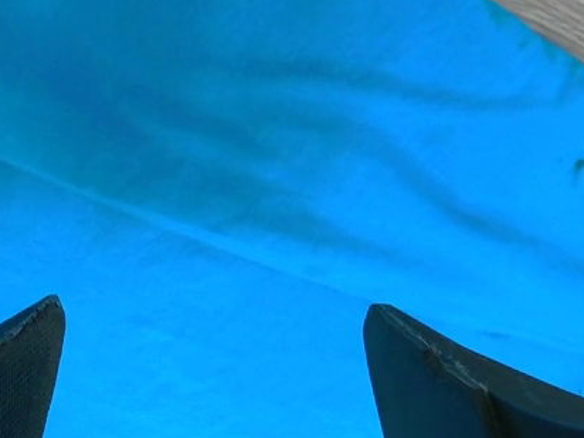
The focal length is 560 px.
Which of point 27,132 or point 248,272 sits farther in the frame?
point 248,272

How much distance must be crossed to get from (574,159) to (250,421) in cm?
17.4

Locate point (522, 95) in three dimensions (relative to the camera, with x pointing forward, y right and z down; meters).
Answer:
(0.212, 0.083, -0.044)

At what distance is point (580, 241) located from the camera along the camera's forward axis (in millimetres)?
258

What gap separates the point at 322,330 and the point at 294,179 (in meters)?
0.073

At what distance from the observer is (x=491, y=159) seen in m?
0.221

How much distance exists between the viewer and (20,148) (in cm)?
16.1

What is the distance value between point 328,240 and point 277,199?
0.029 meters

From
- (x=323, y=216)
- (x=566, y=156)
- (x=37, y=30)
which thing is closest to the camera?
(x=37, y=30)

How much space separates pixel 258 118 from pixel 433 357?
0.104 metres

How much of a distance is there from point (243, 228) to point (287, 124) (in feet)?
0.134

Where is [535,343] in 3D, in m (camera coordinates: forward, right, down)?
(0.284, 0.119, 0.062)

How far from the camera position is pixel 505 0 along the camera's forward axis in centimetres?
19.7

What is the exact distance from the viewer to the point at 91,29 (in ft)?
0.508

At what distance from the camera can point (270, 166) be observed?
193mm

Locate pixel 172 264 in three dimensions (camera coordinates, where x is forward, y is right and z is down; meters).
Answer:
(0.199, -0.044, 0.016)

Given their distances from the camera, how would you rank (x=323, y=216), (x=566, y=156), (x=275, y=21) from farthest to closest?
(x=566, y=156) > (x=323, y=216) > (x=275, y=21)

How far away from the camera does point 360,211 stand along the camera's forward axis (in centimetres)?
21.4

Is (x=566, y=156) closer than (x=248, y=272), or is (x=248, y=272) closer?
(x=248, y=272)

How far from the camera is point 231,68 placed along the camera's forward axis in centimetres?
17.3

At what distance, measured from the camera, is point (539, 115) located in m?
0.218

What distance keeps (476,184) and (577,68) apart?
53 mm

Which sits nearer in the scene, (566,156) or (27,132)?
(27,132)
